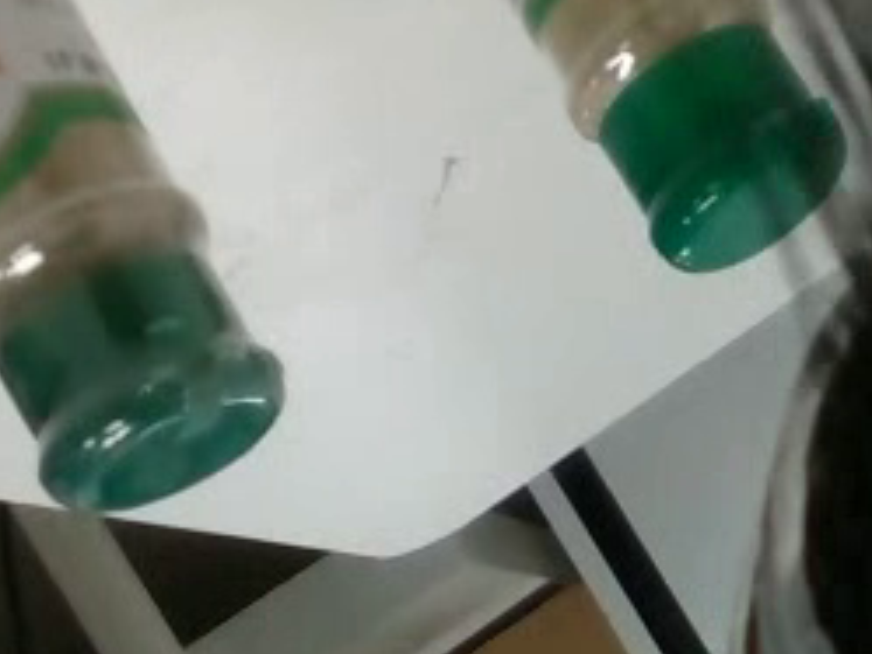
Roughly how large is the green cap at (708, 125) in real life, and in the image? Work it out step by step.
Actual span ≈ 3.5 cm
Edges: (663, 57), (781, 235)
Span in the image = √((781 - 663)² + (235 - 57)²) = 214 px
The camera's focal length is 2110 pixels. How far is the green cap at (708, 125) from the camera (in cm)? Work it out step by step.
Depth = focal length × actual span / span in the image = 2110 × 3.5 / 214 = 34.5 cm
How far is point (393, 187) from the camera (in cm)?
50.9
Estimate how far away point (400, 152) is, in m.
0.495
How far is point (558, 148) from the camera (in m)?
0.539
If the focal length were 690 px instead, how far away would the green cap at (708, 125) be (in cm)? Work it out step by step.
Depth = focal length × actual span / span in the image = 690 × 3.5 / 214 = 11.3 cm
